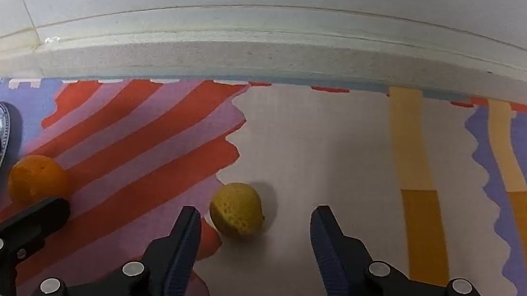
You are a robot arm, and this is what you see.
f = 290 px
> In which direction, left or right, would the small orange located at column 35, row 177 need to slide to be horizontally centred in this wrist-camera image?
right
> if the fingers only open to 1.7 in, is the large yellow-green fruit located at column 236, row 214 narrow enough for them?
yes
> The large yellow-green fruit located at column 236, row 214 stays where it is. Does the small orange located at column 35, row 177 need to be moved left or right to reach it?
right
